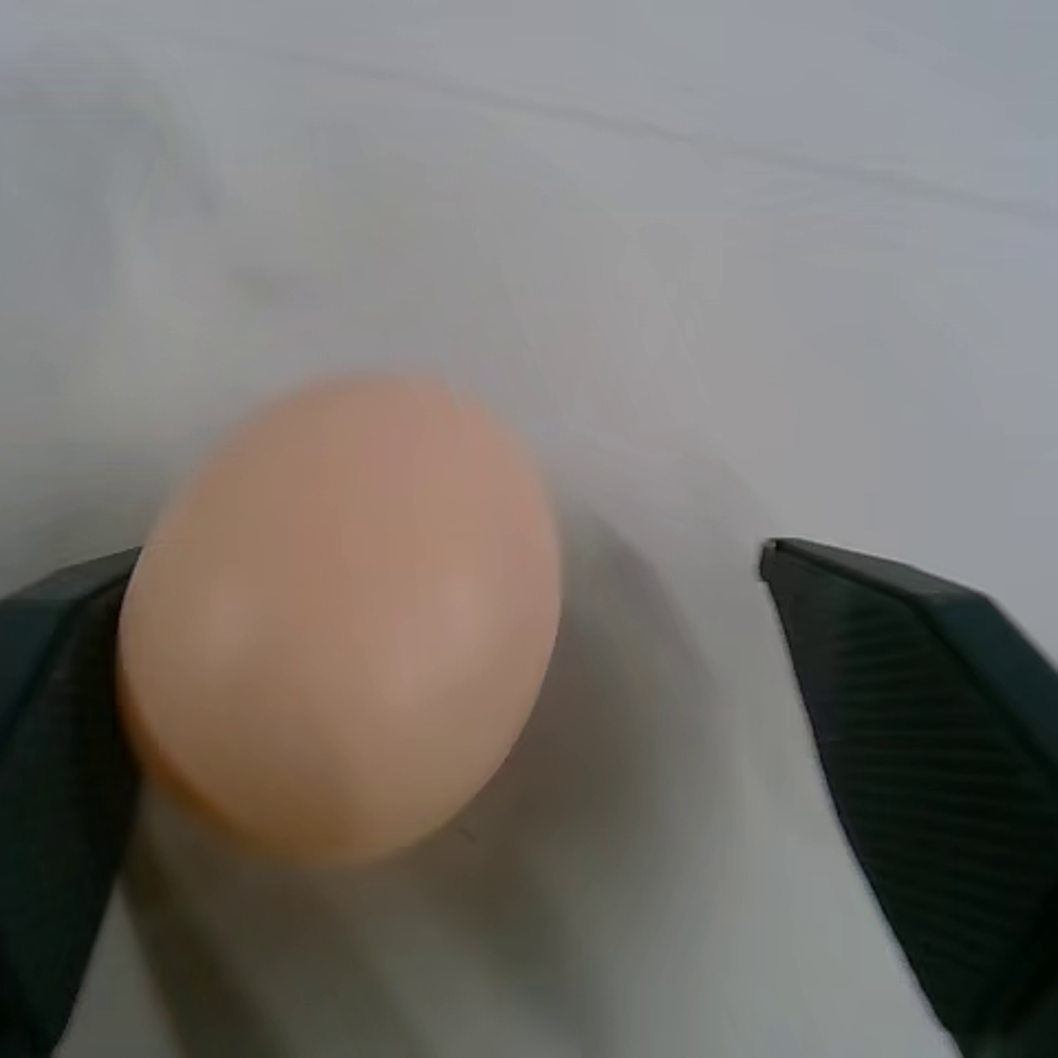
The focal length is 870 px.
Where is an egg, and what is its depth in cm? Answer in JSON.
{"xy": [342, 640], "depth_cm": 7.2}
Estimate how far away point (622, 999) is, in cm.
8.5
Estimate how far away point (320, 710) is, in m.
0.070
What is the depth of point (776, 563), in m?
0.094
